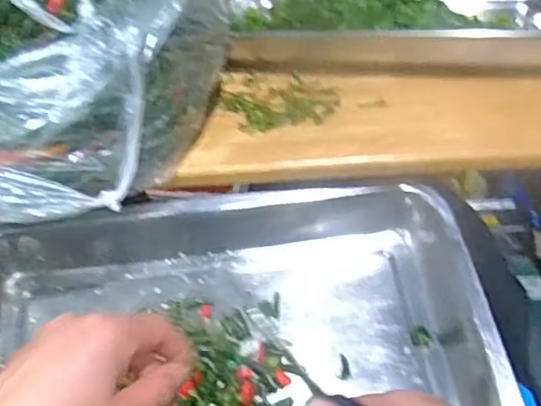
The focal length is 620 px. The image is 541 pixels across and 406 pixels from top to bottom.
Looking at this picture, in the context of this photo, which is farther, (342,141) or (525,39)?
(525,39)

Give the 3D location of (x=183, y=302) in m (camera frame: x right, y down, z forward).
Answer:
(-0.071, 0.081, 0.500)

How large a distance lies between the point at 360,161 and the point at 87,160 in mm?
202

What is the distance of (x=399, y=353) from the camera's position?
47.7 centimetres

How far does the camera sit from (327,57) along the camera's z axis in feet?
2.086

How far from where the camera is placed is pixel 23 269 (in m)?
0.506

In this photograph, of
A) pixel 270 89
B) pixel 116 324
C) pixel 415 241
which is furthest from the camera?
pixel 270 89

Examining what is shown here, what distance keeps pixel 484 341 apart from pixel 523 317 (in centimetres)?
69.2

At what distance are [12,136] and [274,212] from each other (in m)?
0.251

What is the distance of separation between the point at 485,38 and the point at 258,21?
0.227 metres

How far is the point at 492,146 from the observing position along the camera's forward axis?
1.610 feet

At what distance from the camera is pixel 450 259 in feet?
1.584

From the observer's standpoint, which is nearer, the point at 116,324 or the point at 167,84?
the point at 116,324

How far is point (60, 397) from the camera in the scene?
0.291 m

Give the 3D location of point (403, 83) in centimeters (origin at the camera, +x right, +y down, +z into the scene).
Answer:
(12.3, -11.2, 59.2)

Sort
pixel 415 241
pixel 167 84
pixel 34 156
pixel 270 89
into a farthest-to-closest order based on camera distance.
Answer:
1. pixel 270 89
2. pixel 415 241
3. pixel 167 84
4. pixel 34 156

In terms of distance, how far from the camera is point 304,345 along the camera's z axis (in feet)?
1.588

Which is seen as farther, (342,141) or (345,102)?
(345,102)

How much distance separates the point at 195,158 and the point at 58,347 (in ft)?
0.737

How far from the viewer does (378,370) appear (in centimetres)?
47.1

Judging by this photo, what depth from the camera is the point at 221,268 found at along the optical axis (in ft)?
1.683

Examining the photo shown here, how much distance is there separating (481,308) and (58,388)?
296 millimetres

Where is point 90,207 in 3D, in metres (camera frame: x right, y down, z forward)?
(-0.125, 0.003, 0.425)
